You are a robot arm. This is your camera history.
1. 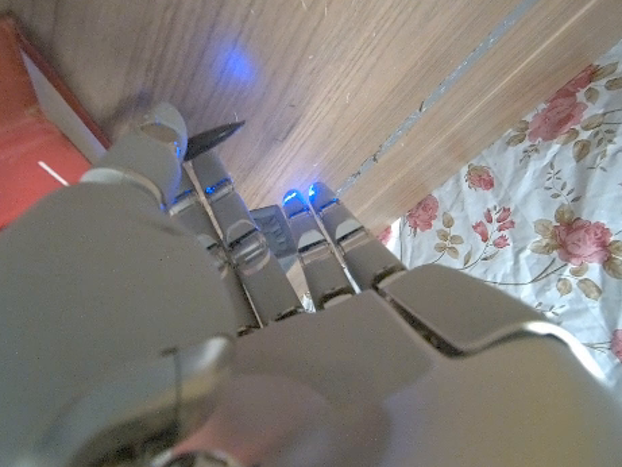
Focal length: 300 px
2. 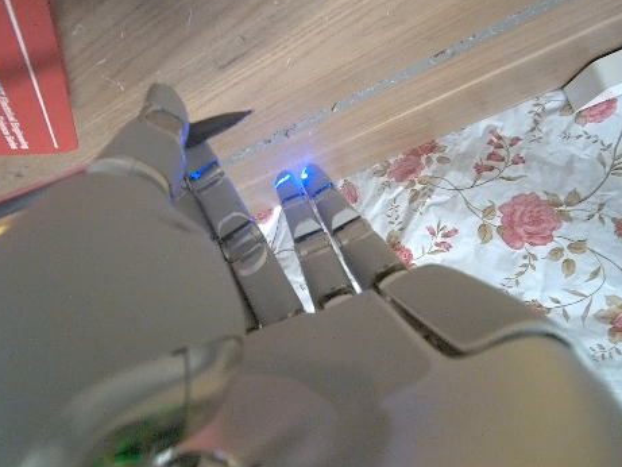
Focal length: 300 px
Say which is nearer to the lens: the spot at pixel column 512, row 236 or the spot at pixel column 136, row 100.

the spot at pixel column 136, row 100

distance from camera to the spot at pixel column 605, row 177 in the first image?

about 16.0 in

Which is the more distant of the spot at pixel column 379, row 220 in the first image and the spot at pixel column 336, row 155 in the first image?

the spot at pixel column 379, row 220 in the first image

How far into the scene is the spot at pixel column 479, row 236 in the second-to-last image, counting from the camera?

about 19.5 in

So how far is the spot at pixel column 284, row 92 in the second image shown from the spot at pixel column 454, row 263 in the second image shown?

about 15.1 in

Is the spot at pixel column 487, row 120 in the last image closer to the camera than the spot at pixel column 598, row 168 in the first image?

no

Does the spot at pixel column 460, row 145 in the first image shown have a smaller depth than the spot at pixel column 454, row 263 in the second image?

yes

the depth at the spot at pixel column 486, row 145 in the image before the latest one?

about 19.0 in

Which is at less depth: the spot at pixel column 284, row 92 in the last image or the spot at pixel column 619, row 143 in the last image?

the spot at pixel column 284, row 92 in the last image

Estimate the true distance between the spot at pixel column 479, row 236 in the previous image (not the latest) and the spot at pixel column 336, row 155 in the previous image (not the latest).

about 12.7 in

